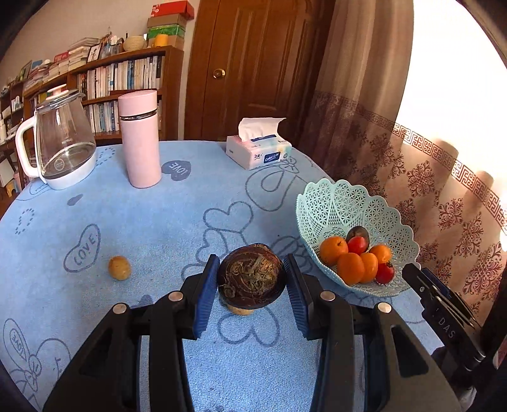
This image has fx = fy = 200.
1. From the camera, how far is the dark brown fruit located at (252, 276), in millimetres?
~99 mm
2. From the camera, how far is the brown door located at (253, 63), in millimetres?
~952 mm
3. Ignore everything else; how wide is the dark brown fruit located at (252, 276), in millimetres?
~39 mm
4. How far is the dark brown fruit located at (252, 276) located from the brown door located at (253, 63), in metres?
~1.258 m
